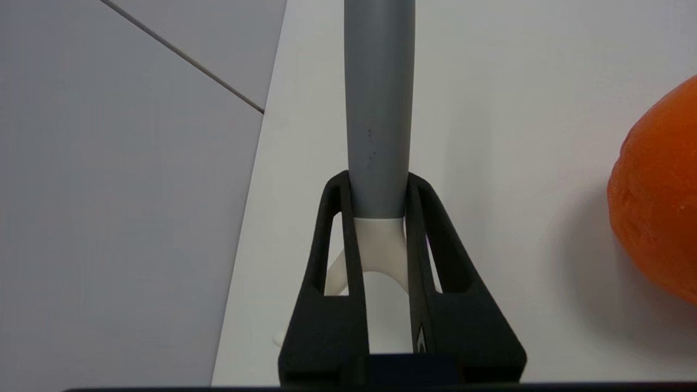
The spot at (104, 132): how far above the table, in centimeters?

11.1 cm

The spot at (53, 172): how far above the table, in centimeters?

12.6 cm

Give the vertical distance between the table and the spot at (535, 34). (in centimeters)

0.0 cm

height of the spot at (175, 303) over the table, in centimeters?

4.2 cm

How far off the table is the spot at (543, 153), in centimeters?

0.0 cm

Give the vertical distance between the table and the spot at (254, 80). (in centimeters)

1.9 cm

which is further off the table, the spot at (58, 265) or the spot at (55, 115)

The spot at (55, 115)

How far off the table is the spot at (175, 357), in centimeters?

3.4 cm

